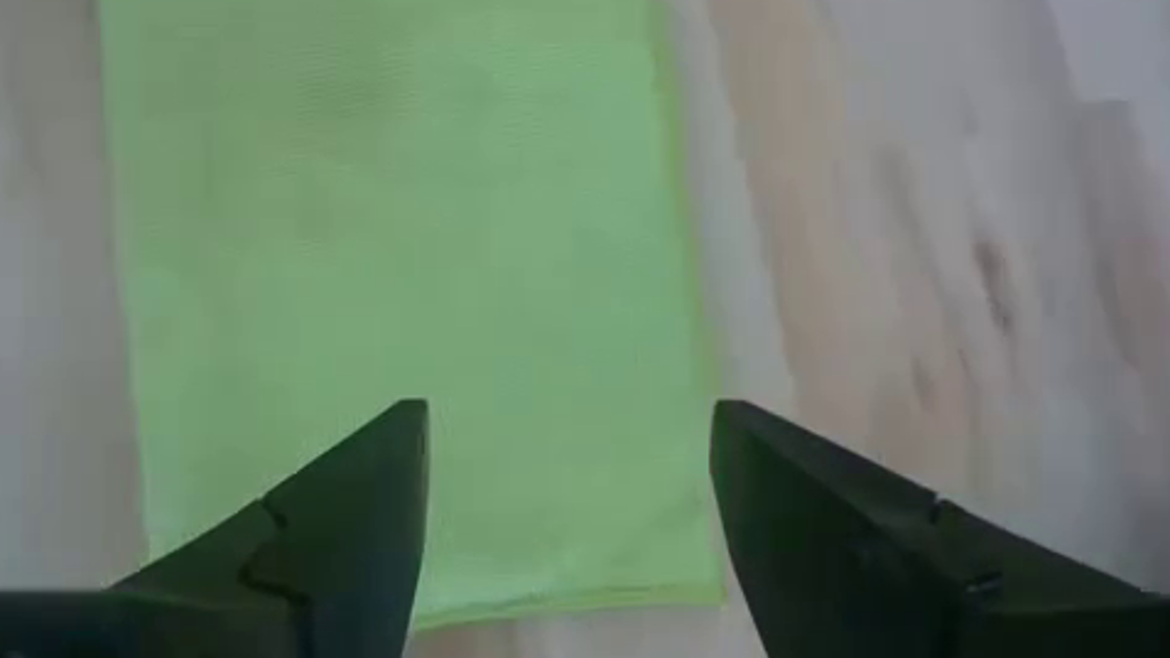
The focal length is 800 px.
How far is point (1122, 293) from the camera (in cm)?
26.7
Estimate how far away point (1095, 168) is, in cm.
27.1
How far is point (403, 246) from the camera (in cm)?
21.3
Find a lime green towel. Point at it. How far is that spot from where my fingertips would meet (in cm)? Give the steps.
Where the fingertips would meet: pixel (573, 426), depth ≈ 10.9 cm
Lime green towel: pixel (391, 101), depth ≈ 21.7 cm
Ahead = object depth − fingertip depth = 21.7 − 10.9 = 10.8 cm
Right of the fingertips ≈ -3.9 cm
Down from the fingertips ≈ -7.0 cm
Straight-line distance = √(ahead² + right² + down²) = √(10.8² + (-3.9)² + (-7.0)²) = 13.4 cm
